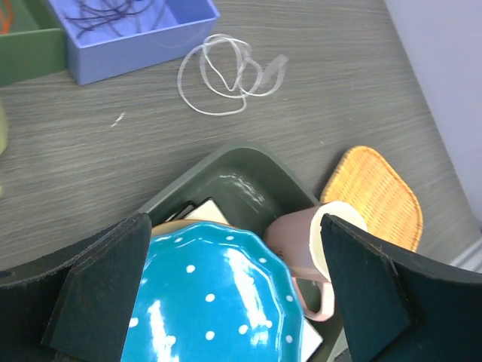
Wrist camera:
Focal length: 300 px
Operator: Under 30cm from my fingertips to the blue dotted plate @ column 216, row 301? Reply YES or NO.
Robot: YES.
Operator: Estimate how far the dark tray @ column 251, row 185 sits to the left or right of the gripper tips. Answer in cm. Round it.
Robot: right by 2
Operator: Looking at the image, is the pink mug @ column 294, row 237 situated on the gripper's left or right?
Robot: right
